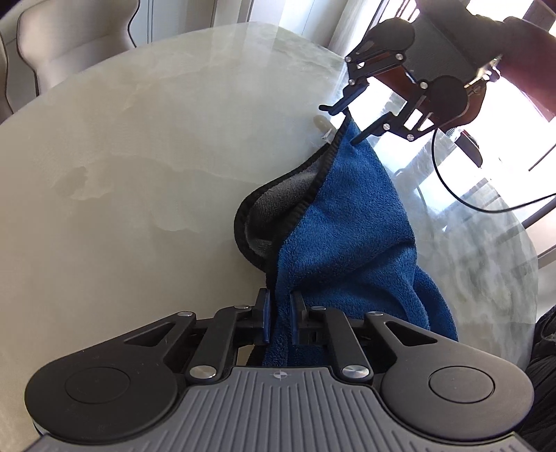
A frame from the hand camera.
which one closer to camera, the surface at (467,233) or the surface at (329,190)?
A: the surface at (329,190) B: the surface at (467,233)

A

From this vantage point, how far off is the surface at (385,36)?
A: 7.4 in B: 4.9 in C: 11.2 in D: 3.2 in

A

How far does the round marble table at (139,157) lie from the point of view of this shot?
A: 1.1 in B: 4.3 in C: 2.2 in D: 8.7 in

D

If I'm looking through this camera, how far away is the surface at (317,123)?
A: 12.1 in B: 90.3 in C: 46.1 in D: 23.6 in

A

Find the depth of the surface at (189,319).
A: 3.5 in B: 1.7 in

A

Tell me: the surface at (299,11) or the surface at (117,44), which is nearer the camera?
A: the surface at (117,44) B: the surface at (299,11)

A

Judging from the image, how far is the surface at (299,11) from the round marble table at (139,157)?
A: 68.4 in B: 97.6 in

A

